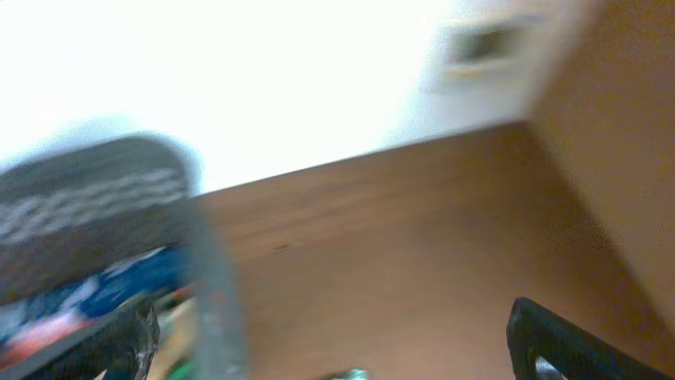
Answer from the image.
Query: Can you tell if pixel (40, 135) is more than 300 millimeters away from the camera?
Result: yes
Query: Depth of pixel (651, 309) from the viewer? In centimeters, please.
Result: In camera coordinates, pixel (651, 309) has a depth of 50.7 centimeters.
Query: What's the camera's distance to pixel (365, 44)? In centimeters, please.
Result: In camera coordinates, pixel (365, 44) has a depth of 44.3 centimeters.
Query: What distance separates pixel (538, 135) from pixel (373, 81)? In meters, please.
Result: Between pixel (538, 135) and pixel (373, 81), the distance is 0.387 meters.
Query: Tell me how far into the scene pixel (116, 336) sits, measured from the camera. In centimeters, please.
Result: Seen from the camera, pixel (116, 336) lies at a depth of 7.7 centimeters.
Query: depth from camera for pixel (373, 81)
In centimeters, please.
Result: In camera coordinates, pixel (373, 81) has a depth of 50.4 centimeters.
